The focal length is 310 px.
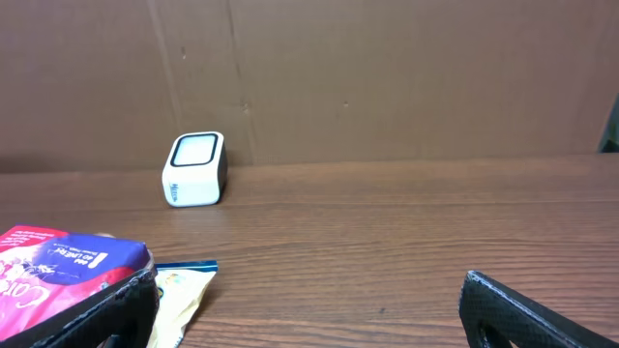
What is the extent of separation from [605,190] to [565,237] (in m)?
0.172

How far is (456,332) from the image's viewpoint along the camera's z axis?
27.8 centimetres

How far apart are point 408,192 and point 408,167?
0.099m

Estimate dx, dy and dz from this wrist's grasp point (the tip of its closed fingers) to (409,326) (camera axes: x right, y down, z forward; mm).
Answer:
(95, 107, 193)

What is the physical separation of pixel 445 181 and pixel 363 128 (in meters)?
0.179

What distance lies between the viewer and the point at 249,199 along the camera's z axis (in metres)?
0.527

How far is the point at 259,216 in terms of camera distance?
47.7 cm

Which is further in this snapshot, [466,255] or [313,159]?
[313,159]

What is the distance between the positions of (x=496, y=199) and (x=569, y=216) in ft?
0.286

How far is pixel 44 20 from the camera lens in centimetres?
57.0

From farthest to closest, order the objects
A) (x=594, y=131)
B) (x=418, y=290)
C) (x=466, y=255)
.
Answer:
1. (x=594, y=131)
2. (x=466, y=255)
3. (x=418, y=290)

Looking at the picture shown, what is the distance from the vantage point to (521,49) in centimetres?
52.6

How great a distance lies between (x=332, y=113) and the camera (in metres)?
0.602

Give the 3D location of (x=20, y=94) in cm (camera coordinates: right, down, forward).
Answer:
(-58.8, -16.2, 63.9)

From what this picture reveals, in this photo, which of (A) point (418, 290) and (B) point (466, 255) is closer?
(A) point (418, 290)

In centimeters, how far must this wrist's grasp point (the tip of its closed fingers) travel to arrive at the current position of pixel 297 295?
25.4

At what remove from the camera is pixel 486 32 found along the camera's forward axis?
51.9 centimetres

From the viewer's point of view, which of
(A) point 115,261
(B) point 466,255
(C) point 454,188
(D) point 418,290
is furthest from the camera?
(C) point 454,188

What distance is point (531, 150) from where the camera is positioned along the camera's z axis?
1.970 ft

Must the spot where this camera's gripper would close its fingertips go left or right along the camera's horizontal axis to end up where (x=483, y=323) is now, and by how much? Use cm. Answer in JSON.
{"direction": "right", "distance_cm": 4.7}

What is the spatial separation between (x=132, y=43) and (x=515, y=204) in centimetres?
70.2

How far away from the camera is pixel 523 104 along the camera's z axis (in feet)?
1.853

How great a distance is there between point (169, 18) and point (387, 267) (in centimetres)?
54.2

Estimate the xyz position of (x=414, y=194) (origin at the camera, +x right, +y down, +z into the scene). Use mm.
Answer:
(172, 35, 502)

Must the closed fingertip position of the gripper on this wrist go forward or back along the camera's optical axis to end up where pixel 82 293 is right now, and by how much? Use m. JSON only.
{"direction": "forward", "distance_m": 0.124}

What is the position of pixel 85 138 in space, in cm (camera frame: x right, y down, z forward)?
(-47.7, -7.4, 67.1)

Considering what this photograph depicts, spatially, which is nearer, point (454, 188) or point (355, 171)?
point (454, 188)
